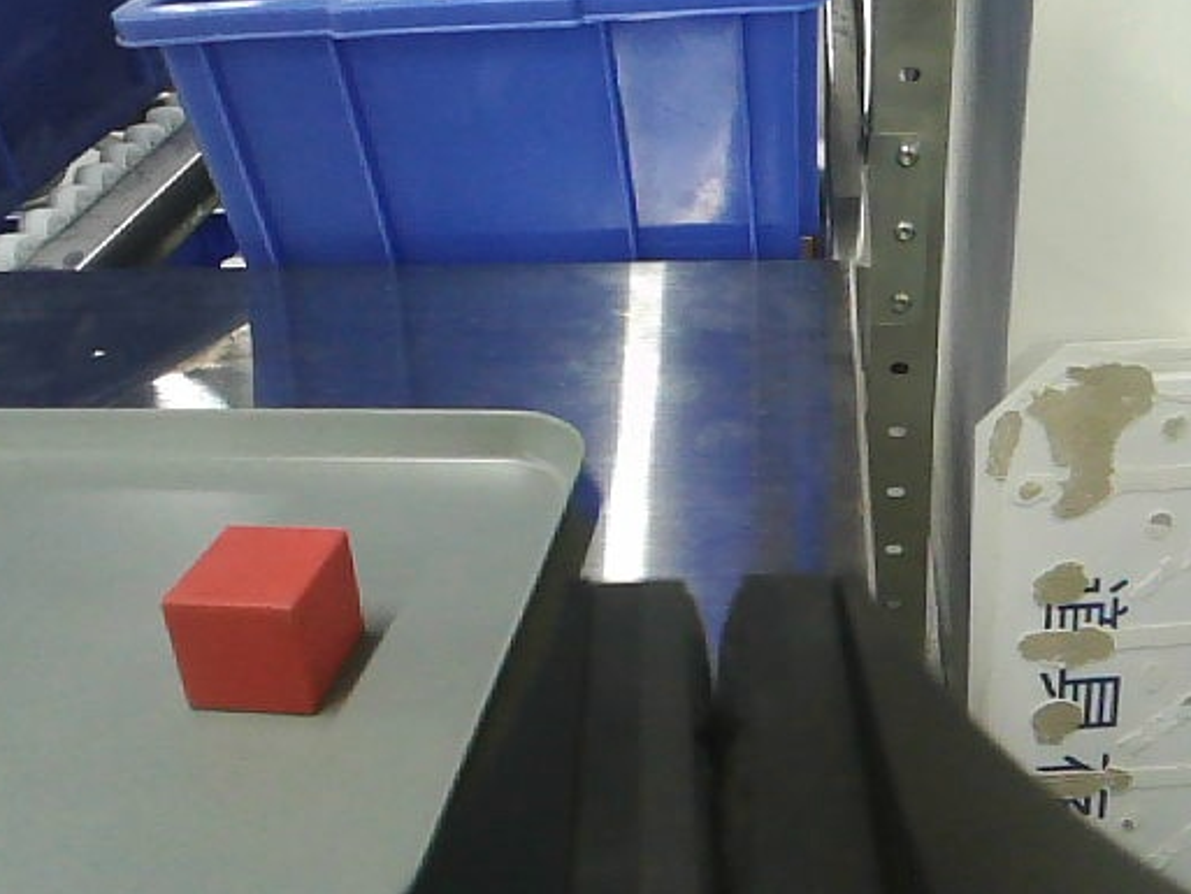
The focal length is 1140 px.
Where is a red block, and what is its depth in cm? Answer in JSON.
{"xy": [261, 618], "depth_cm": 30.6}
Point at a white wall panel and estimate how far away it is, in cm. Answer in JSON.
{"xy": [1178, 595], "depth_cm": 90.8}
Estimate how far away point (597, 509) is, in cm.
40.0
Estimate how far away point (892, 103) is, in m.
0.707
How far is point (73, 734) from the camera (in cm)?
31.7
